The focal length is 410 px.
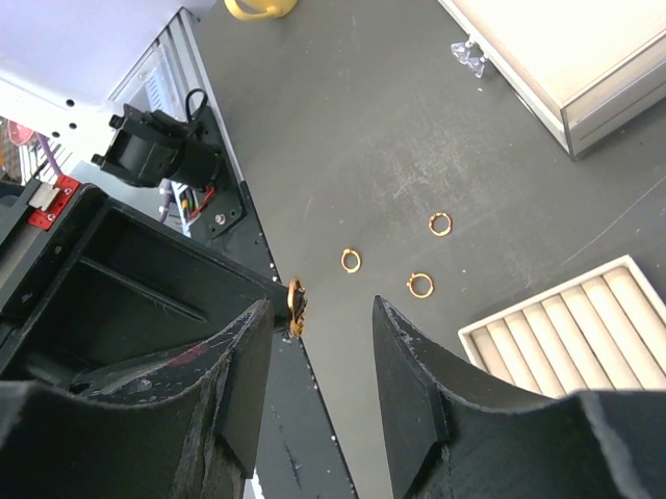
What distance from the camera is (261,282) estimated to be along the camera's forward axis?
0.510ft

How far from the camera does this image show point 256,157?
20.81 inches

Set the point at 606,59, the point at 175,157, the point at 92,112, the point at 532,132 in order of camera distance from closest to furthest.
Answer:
the point at 606,59
the point at 532,132
the point at 92,112
the point at 175,157

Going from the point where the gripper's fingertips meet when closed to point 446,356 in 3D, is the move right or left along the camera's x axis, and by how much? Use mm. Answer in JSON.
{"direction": "right", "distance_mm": 30}

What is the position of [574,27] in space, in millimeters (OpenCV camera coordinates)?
(179, -167, 298)

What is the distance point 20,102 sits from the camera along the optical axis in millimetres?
381

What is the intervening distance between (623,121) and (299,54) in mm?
366

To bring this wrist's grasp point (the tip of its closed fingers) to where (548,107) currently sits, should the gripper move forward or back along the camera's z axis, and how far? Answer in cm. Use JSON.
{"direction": "forward", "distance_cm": 12.2}

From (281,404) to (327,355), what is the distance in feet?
0.269

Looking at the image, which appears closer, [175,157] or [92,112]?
[92,112]

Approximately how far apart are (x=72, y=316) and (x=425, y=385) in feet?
0.431

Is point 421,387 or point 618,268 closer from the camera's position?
point 421,387

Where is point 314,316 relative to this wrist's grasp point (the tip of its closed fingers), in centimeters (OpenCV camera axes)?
(-1.6, 4.9, 29.8)

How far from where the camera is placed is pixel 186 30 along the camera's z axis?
652mm

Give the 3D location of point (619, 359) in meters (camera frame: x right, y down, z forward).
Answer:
(0.201, 0.074, 0.282)

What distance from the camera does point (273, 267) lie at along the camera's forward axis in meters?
0.489

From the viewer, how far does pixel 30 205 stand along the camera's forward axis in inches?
5.17

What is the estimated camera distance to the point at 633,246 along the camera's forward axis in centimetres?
29.8

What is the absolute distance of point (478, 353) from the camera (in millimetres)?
331

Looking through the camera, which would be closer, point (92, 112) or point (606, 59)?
point (606, 59)

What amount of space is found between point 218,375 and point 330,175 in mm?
395

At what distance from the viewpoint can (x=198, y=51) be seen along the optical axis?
2.065 feet

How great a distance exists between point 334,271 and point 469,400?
1.234 ft

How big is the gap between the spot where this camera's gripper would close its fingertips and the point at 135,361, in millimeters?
68

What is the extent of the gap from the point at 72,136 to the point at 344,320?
338 mm

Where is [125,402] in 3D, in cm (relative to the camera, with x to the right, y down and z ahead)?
(-3.2, 2.3, 6.2)

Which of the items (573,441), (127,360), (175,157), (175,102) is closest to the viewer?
(573,441)
